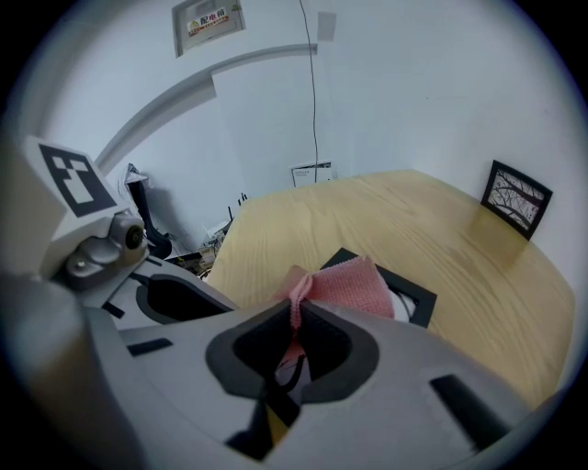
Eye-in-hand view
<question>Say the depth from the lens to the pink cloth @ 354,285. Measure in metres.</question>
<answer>0.094 m</answer>
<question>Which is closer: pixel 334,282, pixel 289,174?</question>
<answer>Pixel 334,282</answer>
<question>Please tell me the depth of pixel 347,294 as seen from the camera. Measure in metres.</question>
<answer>0.092 m</answer>
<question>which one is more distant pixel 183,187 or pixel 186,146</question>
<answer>Pixel 183,187</answer>
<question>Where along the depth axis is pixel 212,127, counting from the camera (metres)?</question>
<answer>0.747 m</answer>
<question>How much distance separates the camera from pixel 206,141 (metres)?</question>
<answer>0.793 m</answer>
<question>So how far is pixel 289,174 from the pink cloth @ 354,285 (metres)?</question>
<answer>0.962 m</answer>
